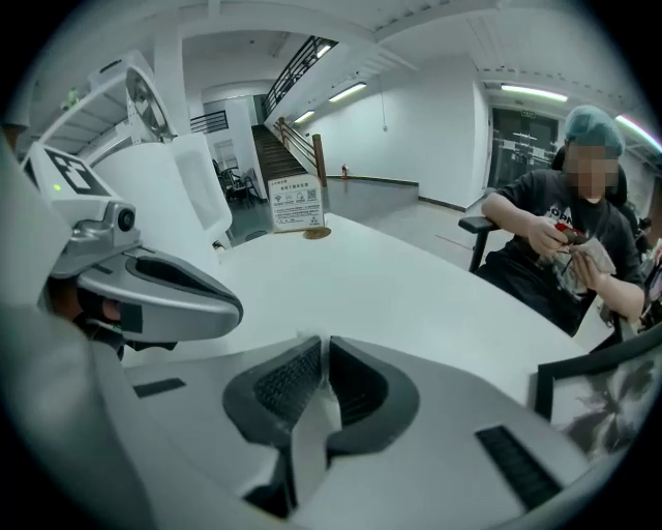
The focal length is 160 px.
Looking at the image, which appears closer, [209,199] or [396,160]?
[209,199]

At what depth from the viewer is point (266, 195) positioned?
307.3 cm

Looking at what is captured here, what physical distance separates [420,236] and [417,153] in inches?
81.65

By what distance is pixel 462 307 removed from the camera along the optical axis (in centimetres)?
13.6

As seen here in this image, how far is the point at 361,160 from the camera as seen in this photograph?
12.057ft

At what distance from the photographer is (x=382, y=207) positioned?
2590 millimetres

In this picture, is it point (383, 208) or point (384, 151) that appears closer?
point (383, 208)

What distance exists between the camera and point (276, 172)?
348.1 centimetres

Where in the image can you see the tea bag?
(311, 335)

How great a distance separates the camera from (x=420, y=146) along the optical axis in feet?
7.83

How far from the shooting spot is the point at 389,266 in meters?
0.21

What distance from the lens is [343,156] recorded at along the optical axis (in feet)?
13.28

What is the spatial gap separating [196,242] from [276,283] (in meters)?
0.15

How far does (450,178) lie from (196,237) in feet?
11.59

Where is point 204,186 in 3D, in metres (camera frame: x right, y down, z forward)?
(-0.205, -0.123, 0.202)

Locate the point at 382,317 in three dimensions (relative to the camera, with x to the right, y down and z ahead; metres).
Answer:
(0.053, 0.055, 0.147)

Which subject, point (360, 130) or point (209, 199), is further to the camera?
point (360, 130)

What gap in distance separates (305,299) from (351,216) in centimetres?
221.1
